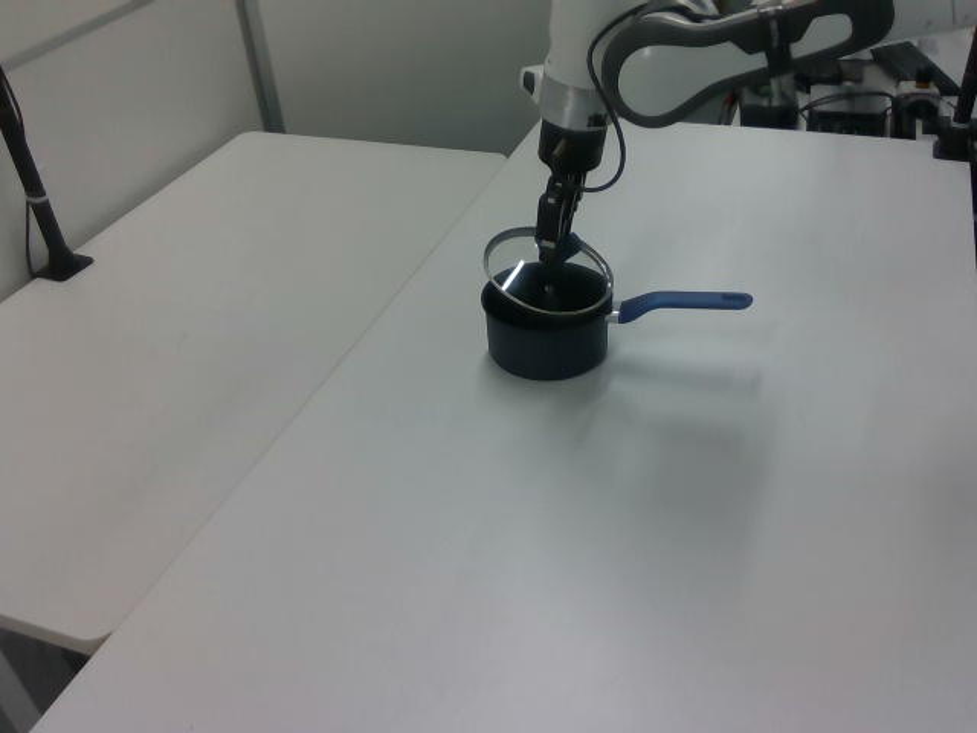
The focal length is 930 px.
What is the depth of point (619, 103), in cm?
90.0
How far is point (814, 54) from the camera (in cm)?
83.4
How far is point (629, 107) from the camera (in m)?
0.89
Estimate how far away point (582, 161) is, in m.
1.04
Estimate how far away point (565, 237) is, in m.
1.18
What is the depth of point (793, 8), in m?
0.82
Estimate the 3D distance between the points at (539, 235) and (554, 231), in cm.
2.2
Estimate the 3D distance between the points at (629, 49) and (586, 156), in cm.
18.7
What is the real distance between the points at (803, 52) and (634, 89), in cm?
15.2
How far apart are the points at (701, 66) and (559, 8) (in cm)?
18.0
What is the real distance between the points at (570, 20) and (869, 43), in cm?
28.8
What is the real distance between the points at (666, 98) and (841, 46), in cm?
15.8
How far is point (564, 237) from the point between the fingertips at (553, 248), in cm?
2.9
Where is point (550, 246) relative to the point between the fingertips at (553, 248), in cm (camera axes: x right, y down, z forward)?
-0.7, 0.4, -4.9
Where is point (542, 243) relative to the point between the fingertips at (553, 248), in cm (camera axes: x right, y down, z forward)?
-1.6, 0.1, -4.8
